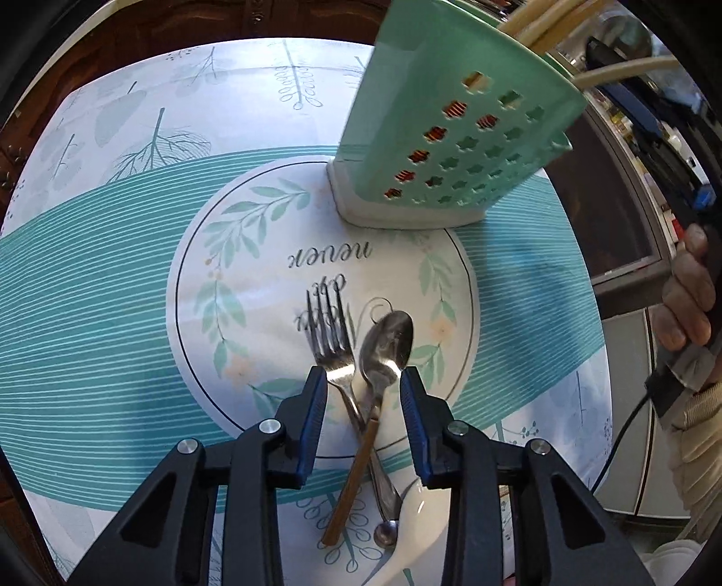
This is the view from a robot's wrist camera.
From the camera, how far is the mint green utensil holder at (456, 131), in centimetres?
10.3

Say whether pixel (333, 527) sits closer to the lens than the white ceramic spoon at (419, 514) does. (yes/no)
Yes.

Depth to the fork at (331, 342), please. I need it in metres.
0.161

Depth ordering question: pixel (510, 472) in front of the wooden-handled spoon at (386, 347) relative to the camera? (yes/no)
Yes.

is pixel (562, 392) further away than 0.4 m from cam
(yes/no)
No.

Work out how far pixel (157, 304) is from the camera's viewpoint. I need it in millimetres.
134

